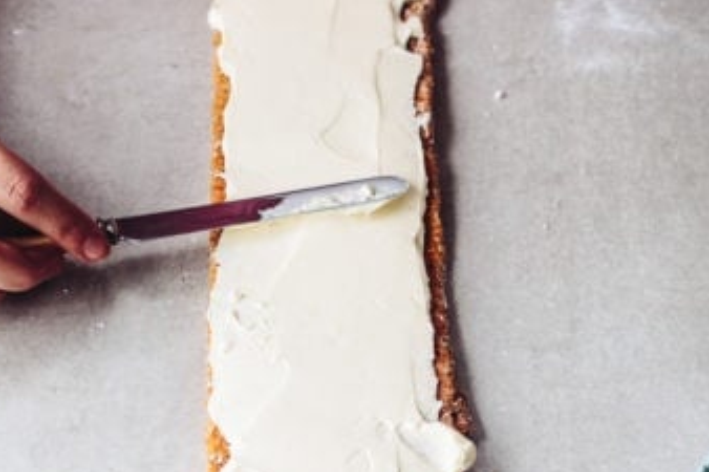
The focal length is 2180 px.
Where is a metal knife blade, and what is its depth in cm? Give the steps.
Position in the image: (256, 208)
Edge pixels: (103, 231), (407, 185)
Span in pixels = sqrt((407 - 103)^2 + (231 - 185)^2) = 307 px
True span: about 11.8 cm
Depth = focal length * true span / span in pixels = 2180 * 11.8 / 307 = 83.8 cm
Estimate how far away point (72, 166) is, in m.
0.878
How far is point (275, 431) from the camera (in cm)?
79.1
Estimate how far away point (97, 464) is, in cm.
80.3
